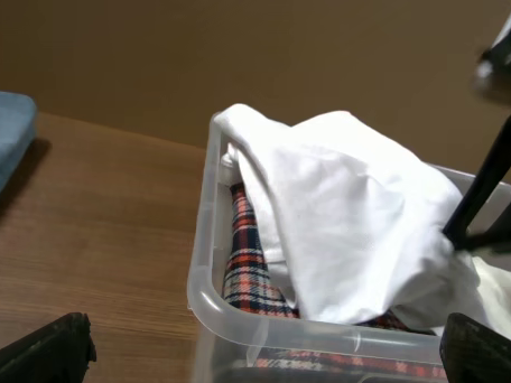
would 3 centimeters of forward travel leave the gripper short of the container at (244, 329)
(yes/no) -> yes
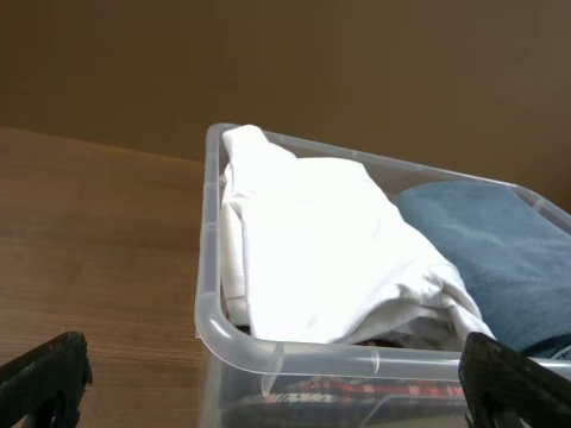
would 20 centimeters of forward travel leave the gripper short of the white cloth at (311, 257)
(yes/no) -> no
